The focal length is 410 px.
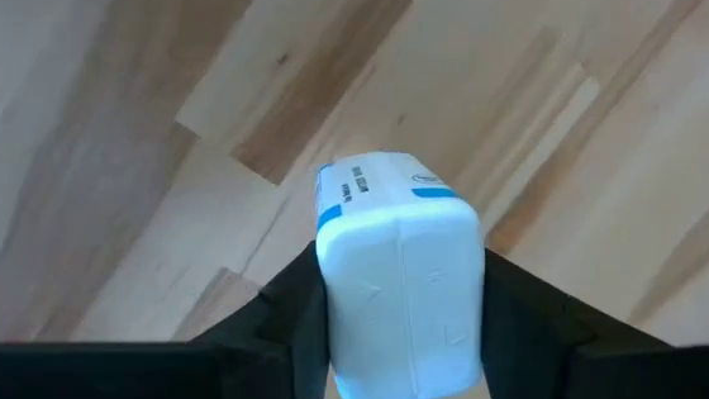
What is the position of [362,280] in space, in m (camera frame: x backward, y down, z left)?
(-0.085, 0.017, -0.002)

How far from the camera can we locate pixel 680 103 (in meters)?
0.179

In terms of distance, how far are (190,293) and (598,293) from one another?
0.641 ft

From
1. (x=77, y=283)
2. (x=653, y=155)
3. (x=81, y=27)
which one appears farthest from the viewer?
(x=653, y=155)

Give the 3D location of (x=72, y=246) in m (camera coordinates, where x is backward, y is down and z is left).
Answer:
(-0.157, 0.018, 0.106)

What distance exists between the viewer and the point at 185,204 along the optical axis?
15.9 cm

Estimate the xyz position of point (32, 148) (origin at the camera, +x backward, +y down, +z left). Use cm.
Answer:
(-14.5, -1.8, 11.2)

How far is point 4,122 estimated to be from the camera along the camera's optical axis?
0.141 meters

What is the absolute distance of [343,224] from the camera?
8.4 centimetres

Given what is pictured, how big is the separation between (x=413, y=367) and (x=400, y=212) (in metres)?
0.036

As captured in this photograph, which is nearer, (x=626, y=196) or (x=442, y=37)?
(x=442, y=37)

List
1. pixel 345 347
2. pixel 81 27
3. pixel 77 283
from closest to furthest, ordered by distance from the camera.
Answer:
pixel 345 347 < pixel 81 27 < pixel 77 283

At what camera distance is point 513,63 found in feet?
0.530

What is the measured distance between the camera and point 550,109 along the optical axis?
0.170 meters

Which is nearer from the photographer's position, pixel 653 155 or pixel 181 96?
pixel 181 96

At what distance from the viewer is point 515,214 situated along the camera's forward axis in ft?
0.601

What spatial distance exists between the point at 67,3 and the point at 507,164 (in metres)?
0.171

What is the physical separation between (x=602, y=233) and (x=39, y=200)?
0.781 feet

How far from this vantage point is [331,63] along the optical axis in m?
0.151

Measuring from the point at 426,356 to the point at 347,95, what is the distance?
0.329 feet

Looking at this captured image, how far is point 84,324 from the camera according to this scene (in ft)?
0.550

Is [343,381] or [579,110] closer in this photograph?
[343,381]

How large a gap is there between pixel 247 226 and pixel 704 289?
24.3 cm
